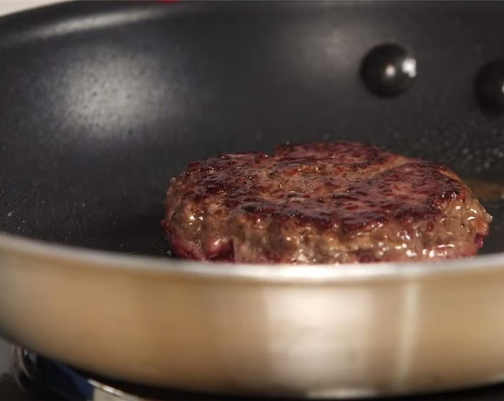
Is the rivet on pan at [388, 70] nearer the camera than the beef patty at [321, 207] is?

nope

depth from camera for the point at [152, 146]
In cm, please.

approximately 55.4 cm

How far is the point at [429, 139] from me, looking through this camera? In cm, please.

approximately 56.4 cm

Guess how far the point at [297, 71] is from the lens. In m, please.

approximately 0.574 m

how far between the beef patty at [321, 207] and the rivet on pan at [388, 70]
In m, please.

approximately 0.150 m

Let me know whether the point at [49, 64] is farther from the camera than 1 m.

nope

